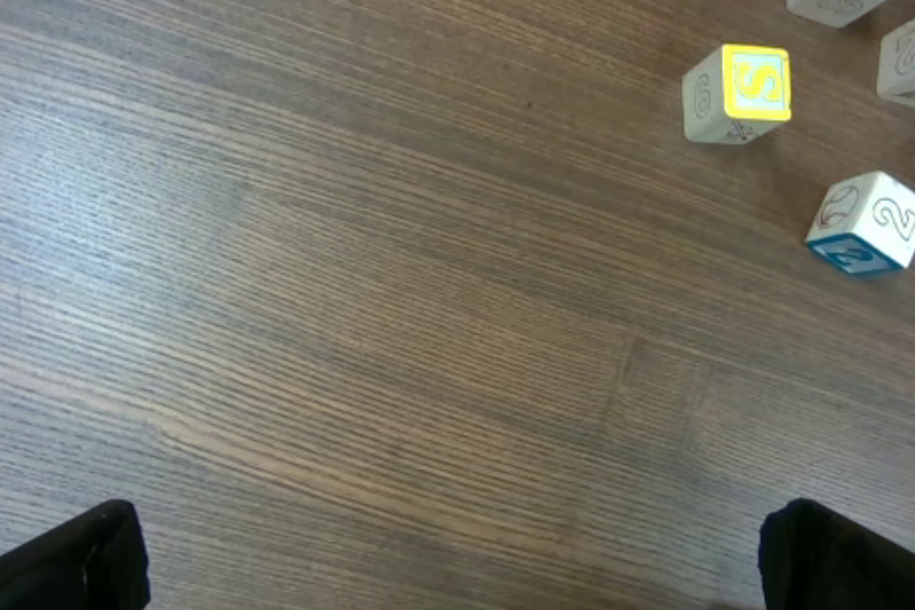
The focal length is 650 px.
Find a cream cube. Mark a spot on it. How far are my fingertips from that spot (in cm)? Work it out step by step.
Where the fingertips would meet: pixel (460, 535), depth ≈ 9.5 cm
Cream cube: pixel (871, 219), depth ≈ 26.0 cm
Ahead = object depth − fingertip depth = 26.0 − 9.5 = 16.5 cm
Right of the fingertips ≈ 16.4 cm
Down from the fingertips ≈ -6.8 cm
Distance = √(ahead² + right² + down²) = √(16.5² + 16.4² + (-6.8)²) = 24.2 cm
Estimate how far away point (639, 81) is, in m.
0.28
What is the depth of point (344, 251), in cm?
24.9
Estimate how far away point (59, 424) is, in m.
0.23
